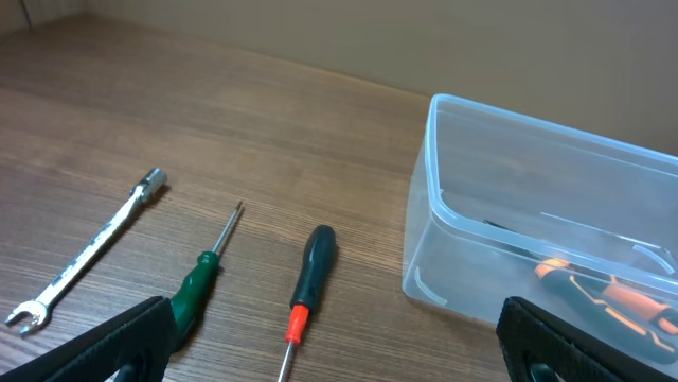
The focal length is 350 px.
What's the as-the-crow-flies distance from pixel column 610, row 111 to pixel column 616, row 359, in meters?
0.636 meters
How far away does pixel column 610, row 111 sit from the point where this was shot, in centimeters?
54.2 centimeters
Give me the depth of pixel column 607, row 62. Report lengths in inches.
19.7 inches
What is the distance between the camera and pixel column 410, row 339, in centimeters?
24.0 centimeters
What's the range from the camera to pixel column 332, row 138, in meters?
0.420 meters
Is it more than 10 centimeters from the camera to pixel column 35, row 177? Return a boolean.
true
